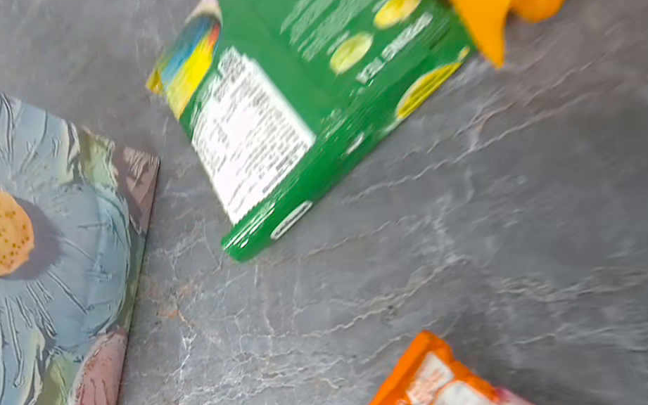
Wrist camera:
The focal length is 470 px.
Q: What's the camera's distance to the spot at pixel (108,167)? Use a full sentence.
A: The camera sees the spot at pixel (108,167) at a depth of 25.7 cm.
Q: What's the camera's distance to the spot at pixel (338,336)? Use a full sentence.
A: The camera sees the spot at pixel (338,336) at a depth of 21.6 cm.
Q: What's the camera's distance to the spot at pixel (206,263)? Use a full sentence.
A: The camera sees the spot at pixel (206,263) at a depth of 26.2 cm.
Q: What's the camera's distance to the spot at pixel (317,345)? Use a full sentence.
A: The camera sees the spot at pixel (317,345) at a depth of 21.9 cm.
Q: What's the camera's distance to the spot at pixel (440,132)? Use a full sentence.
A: The camera sees the spot at pixel (440,132) at a depth of 22.4 cm.
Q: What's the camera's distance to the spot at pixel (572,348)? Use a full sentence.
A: The camera sees the spot at pixel (572,348) at a depth of 18.1 cm.
